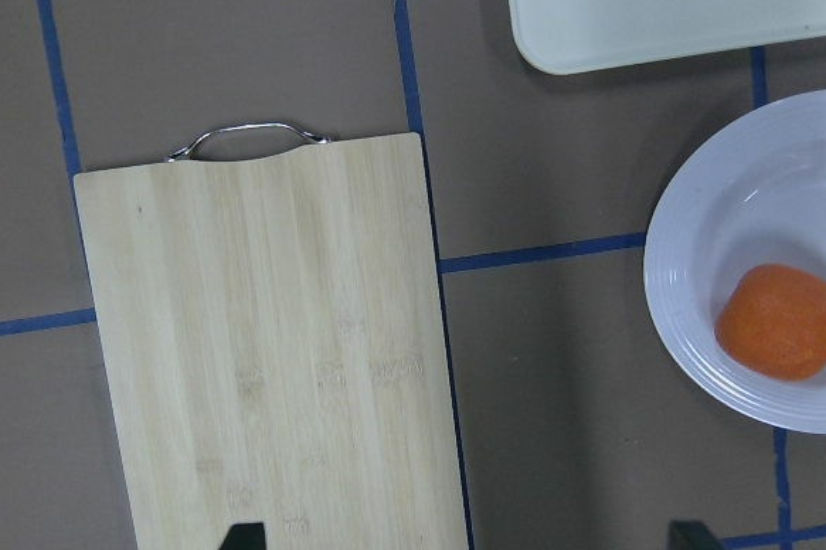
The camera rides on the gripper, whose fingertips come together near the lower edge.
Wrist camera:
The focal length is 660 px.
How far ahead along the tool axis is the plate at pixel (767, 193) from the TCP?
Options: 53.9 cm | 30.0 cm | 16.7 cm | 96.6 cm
30.0 cm
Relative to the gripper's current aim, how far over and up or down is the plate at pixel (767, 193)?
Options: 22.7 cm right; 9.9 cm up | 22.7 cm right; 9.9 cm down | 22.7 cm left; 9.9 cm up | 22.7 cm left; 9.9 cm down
22.7 cm right; 9.9 cm up
